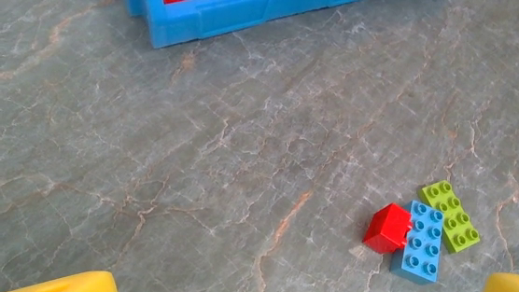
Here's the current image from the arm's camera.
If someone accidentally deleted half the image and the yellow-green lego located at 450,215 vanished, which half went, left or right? right
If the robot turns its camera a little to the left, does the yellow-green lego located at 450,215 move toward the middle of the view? no
